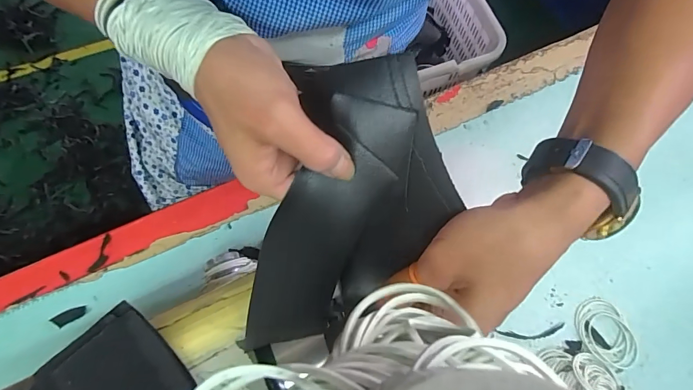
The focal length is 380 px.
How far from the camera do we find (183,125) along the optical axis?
0.379 meters

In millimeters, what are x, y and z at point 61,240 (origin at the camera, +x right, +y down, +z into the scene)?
(-892, 143, 1192)

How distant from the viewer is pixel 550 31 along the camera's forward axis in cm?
144.2

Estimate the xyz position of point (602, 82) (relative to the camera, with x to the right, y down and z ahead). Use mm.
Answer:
(153, -67, 227)

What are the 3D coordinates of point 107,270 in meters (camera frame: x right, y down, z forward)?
(-0.260, 0.082, 0.413)

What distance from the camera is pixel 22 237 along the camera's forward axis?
116.8 cm

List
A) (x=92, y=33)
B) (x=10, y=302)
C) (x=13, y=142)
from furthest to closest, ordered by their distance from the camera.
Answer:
(x=92, y=33)
(x=13, y=142)
(x=10, y=302)

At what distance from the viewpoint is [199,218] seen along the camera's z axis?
17.26 inches

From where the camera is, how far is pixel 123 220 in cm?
124.7

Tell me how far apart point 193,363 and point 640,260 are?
47.4 cm

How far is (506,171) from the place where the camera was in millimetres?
478

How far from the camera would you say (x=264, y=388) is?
0.249 metres

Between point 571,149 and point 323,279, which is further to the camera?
point 323,279

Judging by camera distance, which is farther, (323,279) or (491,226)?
(323,279)

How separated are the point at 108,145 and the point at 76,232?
310 millimetres

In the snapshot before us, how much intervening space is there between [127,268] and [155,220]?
0.193 feet

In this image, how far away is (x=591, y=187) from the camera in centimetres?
20.0

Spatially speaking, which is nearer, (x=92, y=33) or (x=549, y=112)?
(x=549, y=112)

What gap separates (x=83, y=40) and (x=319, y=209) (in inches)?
68.52

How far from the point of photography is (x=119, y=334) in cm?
24.1

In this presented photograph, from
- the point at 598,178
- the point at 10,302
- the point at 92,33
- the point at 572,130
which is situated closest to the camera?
the point at 598,178

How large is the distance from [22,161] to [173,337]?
1417 millimetres

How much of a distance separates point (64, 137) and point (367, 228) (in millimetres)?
1469
